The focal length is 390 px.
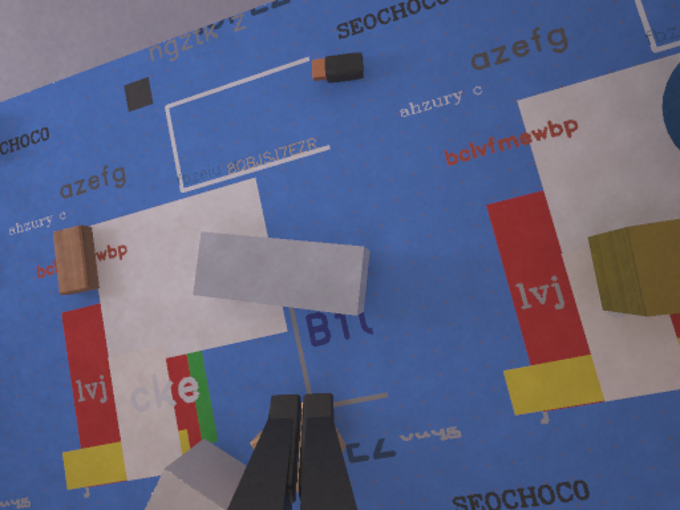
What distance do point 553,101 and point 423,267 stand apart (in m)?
0.129

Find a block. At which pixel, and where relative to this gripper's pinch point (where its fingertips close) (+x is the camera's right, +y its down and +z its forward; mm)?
(283, 272), offset (-23, -29, 123)

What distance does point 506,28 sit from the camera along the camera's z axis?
0.245m

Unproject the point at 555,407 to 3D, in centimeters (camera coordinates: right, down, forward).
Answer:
(12.6, 8.9, 22.5)

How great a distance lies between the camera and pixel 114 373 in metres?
0.279

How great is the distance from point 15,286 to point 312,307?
24.8 cm

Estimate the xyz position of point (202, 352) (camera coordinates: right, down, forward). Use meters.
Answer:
(-0.095, 0.068, 0.267)

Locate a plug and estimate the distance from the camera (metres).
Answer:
[339,68], 0.251 metres

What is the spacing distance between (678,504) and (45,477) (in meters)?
0.407

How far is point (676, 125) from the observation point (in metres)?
0.216

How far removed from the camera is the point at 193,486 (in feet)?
0.712

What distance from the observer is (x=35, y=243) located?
11.78 inches

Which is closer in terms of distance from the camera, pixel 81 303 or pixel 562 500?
pixel 562 500

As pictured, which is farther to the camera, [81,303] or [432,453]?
[81,303]

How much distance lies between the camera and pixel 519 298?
233 mm

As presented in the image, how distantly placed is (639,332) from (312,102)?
24.5 centimetres

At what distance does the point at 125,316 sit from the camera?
0.280 meters

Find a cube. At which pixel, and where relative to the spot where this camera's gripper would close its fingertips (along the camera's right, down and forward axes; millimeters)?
[639, 268], offset (152, -33, 78)

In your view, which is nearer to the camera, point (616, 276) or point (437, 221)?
point (616, 276)

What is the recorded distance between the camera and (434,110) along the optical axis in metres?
0.250
